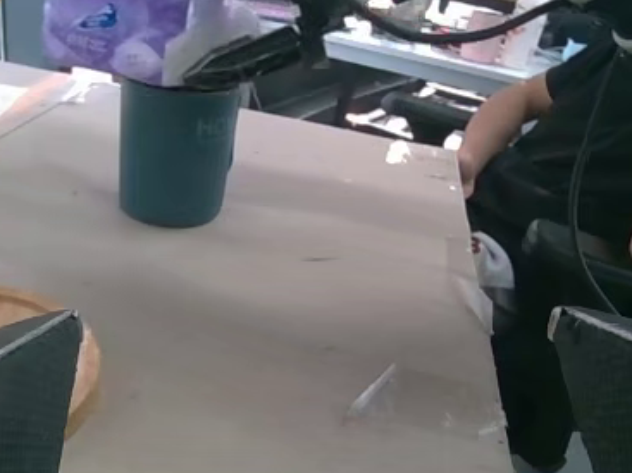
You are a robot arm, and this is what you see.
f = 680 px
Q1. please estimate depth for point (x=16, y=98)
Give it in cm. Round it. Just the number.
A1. 64

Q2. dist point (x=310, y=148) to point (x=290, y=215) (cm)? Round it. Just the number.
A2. 17

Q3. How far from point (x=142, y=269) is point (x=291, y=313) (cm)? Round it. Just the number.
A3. 9

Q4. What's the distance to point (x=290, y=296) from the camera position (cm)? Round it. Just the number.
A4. 41

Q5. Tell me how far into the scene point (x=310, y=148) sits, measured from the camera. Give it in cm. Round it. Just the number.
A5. 67

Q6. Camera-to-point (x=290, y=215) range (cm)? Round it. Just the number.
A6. 51

